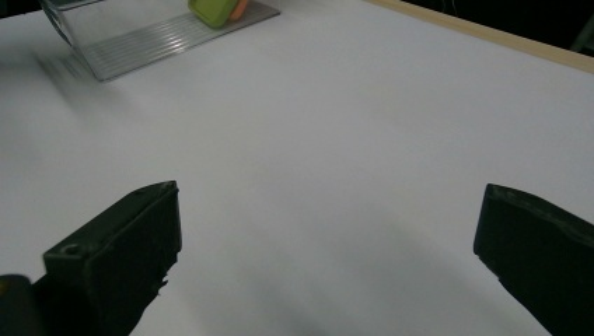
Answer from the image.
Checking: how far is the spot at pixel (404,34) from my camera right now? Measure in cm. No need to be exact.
38 cm

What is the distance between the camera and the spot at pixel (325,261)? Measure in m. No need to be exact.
0.18 m

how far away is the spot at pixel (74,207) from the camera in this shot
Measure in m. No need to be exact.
0.21 m

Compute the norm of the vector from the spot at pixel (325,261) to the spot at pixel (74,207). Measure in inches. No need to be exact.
7 in

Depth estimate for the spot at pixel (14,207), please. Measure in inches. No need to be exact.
8 in

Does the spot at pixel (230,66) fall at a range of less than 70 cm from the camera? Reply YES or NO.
YES

